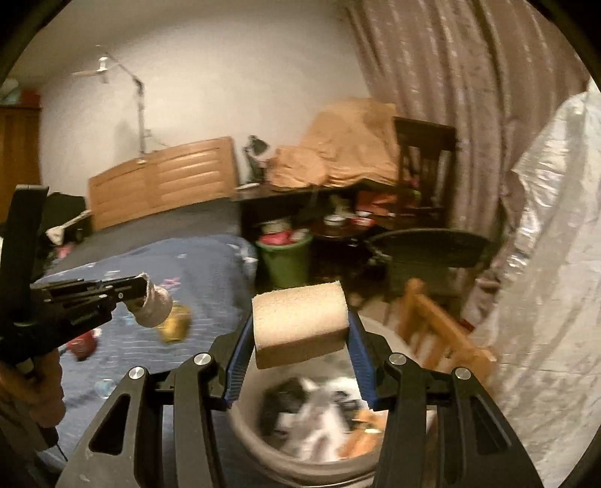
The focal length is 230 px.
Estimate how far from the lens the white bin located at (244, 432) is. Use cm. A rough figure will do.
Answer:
20 cm
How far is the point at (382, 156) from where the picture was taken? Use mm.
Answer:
1197 mm
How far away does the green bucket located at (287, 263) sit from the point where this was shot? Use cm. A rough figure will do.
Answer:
138 cm
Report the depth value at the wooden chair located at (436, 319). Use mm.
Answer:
365 mm
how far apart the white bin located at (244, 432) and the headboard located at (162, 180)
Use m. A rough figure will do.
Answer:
2.02 m
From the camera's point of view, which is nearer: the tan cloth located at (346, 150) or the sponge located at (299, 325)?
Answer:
the sponge
